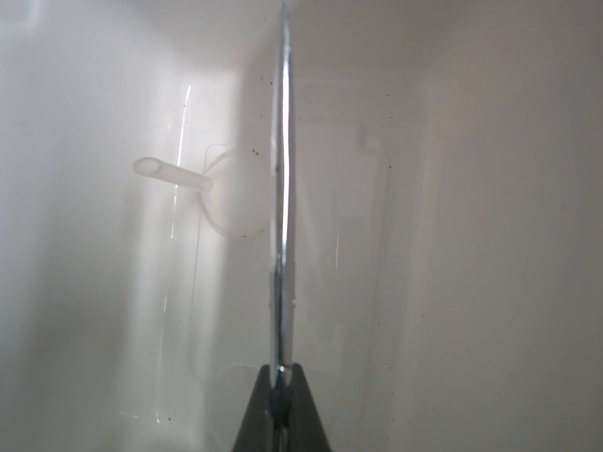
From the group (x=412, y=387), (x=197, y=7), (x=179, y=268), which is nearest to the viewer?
(x=197, y=7)

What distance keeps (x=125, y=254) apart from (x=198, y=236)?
5.2cm

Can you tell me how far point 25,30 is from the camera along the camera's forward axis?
0.107 m

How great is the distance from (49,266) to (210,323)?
0.111m

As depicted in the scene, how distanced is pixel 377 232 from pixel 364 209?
0.056ft

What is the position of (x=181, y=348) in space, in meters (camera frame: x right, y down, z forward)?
(-0.097, 0.092, 0.208)

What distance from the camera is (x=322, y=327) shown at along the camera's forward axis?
0.629 feet

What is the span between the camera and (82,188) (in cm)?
13.7

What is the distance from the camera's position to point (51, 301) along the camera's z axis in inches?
5.02

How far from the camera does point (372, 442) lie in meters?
0.187

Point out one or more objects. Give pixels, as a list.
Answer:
- glass funnel (228, 203)

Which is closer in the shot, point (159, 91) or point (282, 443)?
point (282, 443)

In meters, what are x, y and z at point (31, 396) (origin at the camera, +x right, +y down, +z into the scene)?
(-0.135, 0.080, 0.123)

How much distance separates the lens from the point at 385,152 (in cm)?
18.5

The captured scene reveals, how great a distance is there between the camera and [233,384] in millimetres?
202

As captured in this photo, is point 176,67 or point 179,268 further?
point 179,268

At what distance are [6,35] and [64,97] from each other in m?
0.027

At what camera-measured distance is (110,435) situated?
6.63 inches
